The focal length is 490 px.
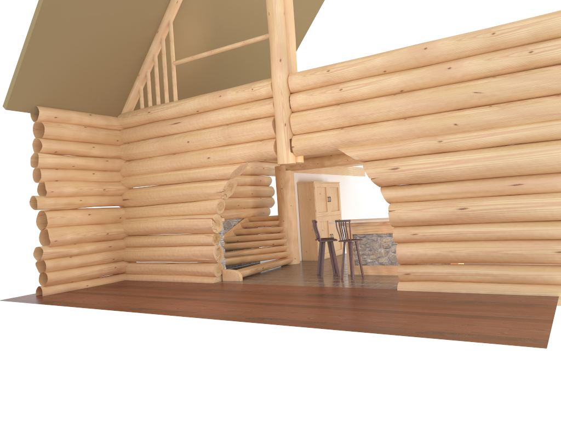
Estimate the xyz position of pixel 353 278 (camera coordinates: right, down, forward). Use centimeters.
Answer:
(159, 149, 1064)

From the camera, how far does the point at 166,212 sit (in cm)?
1237

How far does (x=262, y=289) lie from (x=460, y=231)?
13.4ft

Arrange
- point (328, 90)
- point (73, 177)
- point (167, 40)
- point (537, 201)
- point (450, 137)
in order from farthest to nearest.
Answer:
point (167, 40) > point (73, 177) > point (328, 90) > point (450, 137) > point (537, 201)

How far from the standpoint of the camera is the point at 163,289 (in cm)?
1104

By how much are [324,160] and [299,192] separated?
5.77 ft

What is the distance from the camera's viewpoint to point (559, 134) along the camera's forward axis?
769 cm

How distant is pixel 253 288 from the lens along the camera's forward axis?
34.0 ft

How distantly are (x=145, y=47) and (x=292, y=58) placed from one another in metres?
4.20

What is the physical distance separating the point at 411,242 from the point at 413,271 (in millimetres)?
527

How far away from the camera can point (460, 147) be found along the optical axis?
27.8ft

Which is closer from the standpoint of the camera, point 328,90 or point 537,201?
point 537,201

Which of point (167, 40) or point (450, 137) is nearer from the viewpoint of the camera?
point (450, 137)

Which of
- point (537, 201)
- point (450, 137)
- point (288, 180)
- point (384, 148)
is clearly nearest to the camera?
point (537, 201)

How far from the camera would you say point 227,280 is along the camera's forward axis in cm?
1165

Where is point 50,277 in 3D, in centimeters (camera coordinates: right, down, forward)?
(-533, 155, 1124)

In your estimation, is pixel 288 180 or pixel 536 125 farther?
pixel 288 180

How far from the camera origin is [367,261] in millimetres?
11260

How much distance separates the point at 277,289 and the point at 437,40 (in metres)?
5.64

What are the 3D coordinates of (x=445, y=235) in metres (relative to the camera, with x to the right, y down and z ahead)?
(2.92, 0.45, 8.62)

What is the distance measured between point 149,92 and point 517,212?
9.23 m

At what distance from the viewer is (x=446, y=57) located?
862 centimetres

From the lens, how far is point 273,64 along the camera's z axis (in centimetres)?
1028
